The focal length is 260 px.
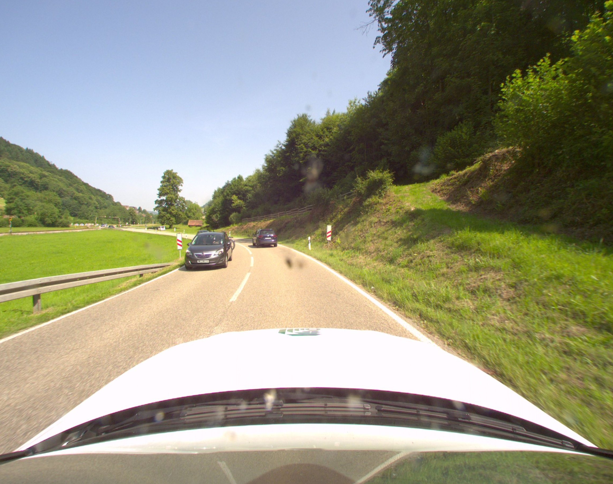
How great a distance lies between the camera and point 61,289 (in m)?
5.46

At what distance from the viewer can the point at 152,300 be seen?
19.9 ft

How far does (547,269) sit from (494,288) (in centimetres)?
83

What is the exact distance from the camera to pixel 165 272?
10135 millimetres

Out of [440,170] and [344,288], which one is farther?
[440,170]

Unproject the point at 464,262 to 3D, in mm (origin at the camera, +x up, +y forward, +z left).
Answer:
(-424, 5757, -3394)

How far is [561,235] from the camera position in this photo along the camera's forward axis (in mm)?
6086

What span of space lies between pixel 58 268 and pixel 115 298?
22.1 metres

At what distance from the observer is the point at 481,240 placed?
5.98 meters

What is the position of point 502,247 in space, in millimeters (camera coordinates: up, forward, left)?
(-109, 5464, -3978)

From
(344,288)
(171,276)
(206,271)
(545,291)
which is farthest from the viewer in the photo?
(206,271)

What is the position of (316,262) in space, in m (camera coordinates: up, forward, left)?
(-0.93, 12.41, -0.44)

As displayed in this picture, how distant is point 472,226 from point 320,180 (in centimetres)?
3707

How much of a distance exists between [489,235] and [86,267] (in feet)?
93.1

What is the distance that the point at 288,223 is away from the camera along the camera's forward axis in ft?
115

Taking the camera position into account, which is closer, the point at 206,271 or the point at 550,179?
the point at 550,179

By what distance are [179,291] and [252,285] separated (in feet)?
6.40

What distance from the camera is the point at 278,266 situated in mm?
11106

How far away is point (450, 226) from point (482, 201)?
3.88 metres

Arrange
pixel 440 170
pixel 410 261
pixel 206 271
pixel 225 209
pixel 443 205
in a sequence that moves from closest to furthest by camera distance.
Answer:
pixel 410 261 < pixel 206 271 < pixel 443 205 < pixel 440 170 < pixel 225 209

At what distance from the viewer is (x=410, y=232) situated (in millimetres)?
9077

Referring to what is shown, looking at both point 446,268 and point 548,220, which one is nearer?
point 446,268

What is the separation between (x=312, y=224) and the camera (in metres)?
27.3
